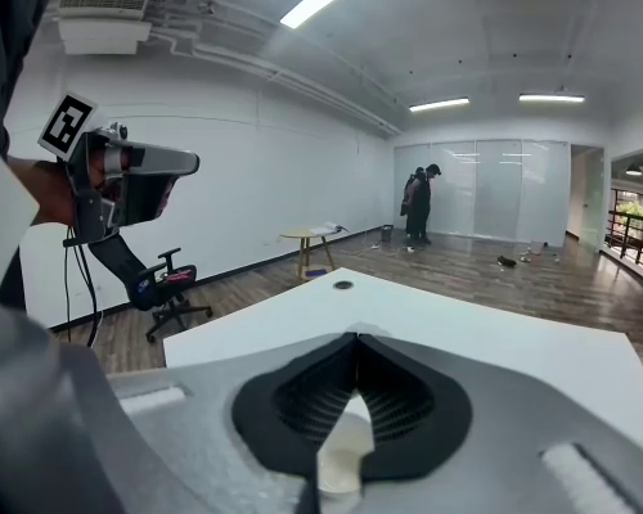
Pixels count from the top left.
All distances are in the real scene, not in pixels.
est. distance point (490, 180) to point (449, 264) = 2.5 m
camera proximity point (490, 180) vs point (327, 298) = Point (327, 298)
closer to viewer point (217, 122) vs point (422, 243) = Point (217, 122)
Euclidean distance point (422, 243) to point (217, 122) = 3.7 m
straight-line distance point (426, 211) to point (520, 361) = 3.6 m
